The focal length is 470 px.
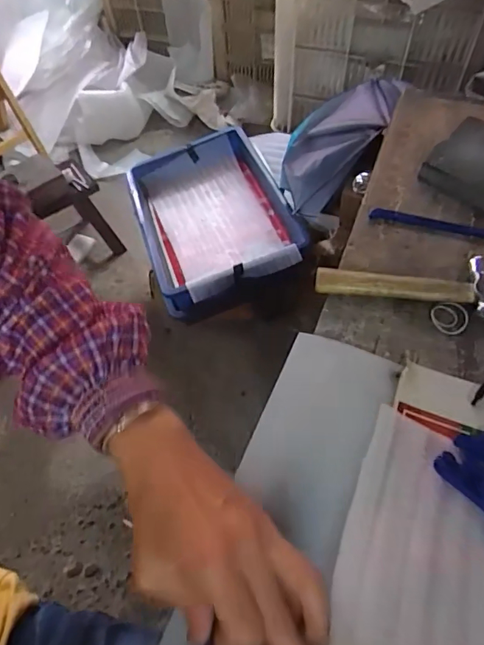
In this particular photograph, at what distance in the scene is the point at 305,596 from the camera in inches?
10.47

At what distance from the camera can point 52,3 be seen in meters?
1.636

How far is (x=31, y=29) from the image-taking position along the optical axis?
5.412 ft

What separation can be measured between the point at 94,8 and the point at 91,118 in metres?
0.468

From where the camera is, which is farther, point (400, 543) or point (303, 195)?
point (303, 195)

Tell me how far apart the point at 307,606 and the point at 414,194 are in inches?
15.84

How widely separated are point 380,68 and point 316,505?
908 mm

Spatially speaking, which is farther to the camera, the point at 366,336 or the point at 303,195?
the point at 303,195

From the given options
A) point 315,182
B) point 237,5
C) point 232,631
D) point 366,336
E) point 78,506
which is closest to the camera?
point 232,631

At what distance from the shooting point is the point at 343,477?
0.334 m

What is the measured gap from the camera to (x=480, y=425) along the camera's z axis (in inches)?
13.93

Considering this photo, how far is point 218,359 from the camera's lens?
1.080 m

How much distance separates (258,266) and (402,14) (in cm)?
54.2

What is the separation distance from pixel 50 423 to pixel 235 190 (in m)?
0.812

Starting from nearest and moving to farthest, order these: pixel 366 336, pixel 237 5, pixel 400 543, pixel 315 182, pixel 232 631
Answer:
pixel 232 631 → pixel 400 543 → pixel 366 336 → pixel 315 182 → pixel 237 5

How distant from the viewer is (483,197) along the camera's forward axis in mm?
465

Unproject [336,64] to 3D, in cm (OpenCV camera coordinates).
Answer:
(20.1, -54.6, 95.9)

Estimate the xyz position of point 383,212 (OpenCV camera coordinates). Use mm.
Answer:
(144, -113, 471)

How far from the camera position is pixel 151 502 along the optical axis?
273 mm

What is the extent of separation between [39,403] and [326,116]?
0.737 m

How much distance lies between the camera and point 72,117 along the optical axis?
1.526m

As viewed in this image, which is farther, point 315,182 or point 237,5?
point 237,5

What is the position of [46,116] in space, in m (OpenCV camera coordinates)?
(-0.656, -0.693, 1.531)
